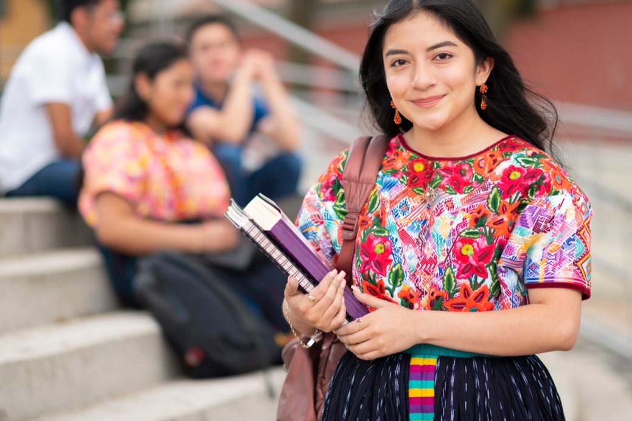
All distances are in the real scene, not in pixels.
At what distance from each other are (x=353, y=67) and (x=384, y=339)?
3936 millimetres

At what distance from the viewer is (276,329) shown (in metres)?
3.50

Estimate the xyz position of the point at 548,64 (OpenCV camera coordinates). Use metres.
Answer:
(4.70, -2.95, 16.75)

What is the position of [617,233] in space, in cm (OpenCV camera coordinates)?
(328, 24, 901)

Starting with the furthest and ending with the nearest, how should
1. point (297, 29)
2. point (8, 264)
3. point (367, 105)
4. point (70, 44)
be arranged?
point (297, 29)
point (70, 44)
point (8, 264)
point (367, 105)

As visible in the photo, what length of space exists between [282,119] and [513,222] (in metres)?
2.92

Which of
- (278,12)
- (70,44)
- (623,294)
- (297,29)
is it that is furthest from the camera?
(278,12)

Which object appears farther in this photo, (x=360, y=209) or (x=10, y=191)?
(x=10, y=191)

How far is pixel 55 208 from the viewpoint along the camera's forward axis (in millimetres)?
3946

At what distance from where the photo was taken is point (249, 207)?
1.68m

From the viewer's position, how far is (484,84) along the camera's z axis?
1861mm

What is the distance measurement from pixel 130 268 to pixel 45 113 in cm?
104

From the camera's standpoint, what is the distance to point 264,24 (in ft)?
17.5

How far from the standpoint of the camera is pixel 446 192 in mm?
1767

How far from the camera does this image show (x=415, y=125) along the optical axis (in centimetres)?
187

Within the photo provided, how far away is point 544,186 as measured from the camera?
1.70 meters

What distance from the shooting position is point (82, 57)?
434 centimetres

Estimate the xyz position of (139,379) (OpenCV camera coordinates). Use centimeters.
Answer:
(-68, 65, 324)

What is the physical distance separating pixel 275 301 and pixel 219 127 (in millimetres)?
1354

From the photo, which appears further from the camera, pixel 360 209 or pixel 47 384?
pixel 47 384

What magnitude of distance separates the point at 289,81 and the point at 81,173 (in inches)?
309

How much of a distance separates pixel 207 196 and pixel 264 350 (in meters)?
0.80

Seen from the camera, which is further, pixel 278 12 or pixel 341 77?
pixel 278 12
